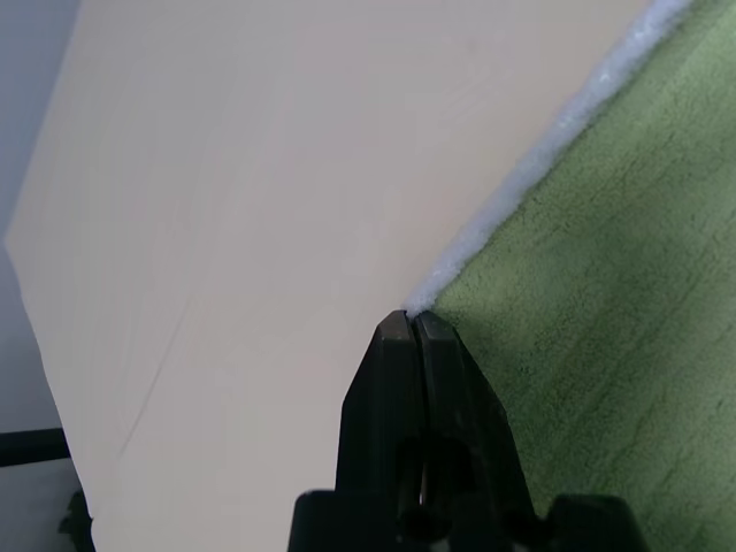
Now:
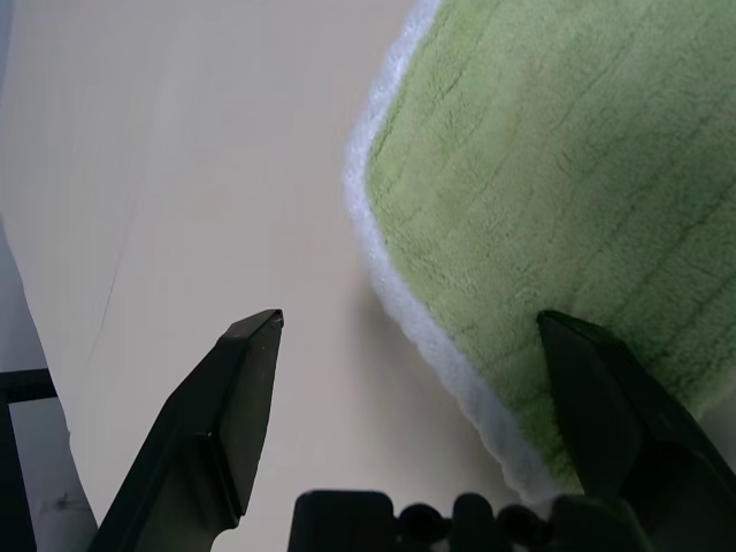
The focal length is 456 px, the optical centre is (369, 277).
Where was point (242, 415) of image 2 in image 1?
on the gripper
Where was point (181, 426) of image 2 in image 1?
on the gripper
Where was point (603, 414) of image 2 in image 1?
on the gripper
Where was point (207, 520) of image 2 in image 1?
on the gripper
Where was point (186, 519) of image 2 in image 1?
on the gripper
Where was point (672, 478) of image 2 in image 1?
on the gripper
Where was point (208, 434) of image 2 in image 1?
on the gripper
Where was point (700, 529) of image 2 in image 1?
on the gripper
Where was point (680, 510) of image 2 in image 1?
on the gripper
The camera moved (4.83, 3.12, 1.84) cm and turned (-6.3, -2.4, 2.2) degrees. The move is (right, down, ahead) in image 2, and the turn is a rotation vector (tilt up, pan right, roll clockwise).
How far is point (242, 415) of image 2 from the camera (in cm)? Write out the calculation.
In image 1: it moves with the camera, so can't triangulate
Estimated depth ≈ 9.2 cm
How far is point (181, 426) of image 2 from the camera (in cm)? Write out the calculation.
In image 1: it moves with the camera, so can't triangulate
Estimated depth ≈ 7.9 cm
